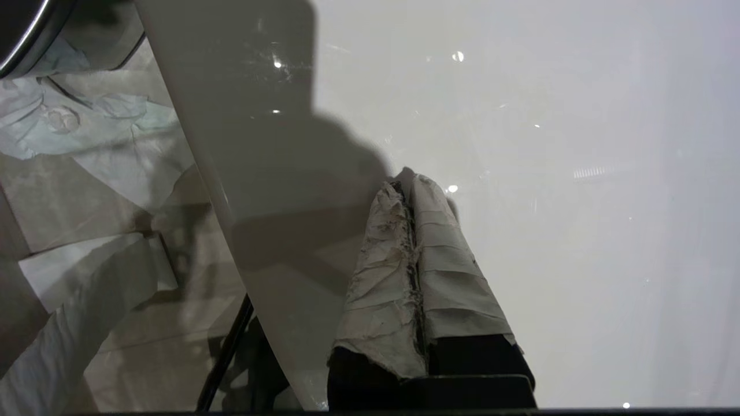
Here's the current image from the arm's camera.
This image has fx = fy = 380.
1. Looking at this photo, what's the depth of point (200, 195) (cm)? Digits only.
60.8
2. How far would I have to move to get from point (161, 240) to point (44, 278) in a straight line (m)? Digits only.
0.161
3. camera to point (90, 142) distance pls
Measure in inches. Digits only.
20.7
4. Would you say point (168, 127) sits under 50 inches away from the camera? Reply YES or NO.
YES
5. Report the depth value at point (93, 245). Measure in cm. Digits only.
57.9
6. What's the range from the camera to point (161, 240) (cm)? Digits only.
61.3
